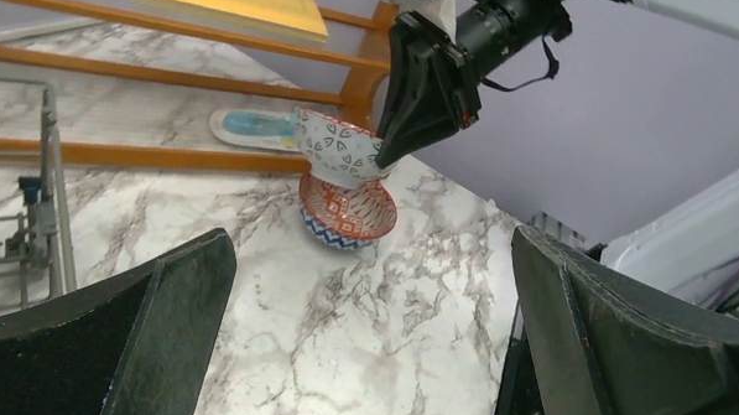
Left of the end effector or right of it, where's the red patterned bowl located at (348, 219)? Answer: left
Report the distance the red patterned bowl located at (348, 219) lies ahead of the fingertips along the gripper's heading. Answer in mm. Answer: 230 mm
